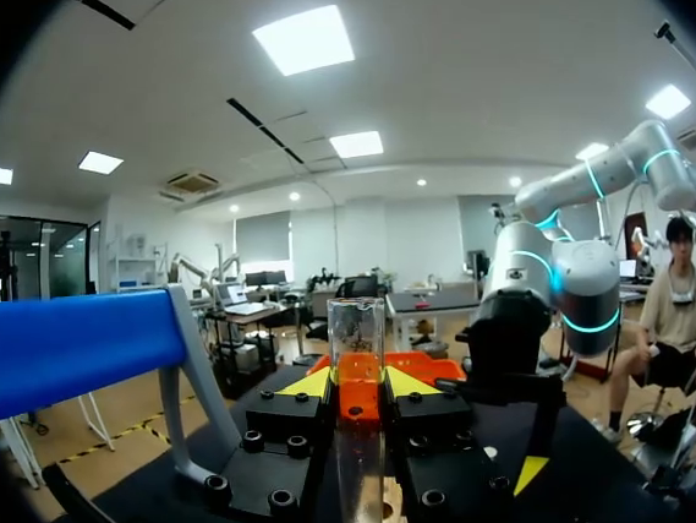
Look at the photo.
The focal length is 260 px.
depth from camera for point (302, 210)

Somewhere near 221.4 in.

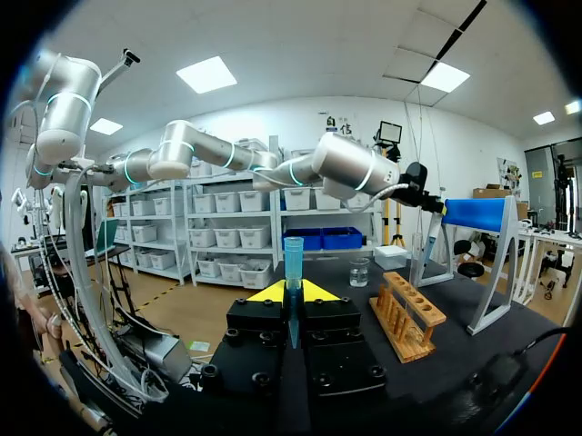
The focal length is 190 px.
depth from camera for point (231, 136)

Somewhere near 103.1 in.

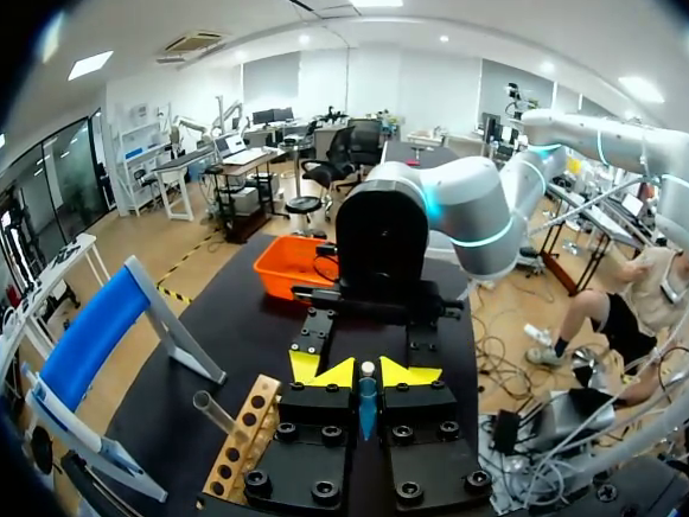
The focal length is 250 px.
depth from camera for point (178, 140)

Somewhere near 84.8 in.

